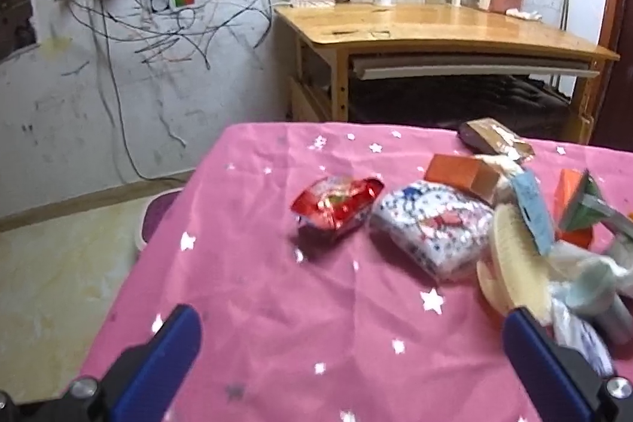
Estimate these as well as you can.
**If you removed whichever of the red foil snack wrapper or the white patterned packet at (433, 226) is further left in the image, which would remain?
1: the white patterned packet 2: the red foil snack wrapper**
1

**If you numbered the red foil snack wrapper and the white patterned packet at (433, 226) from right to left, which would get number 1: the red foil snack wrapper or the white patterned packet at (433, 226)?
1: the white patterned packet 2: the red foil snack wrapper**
1

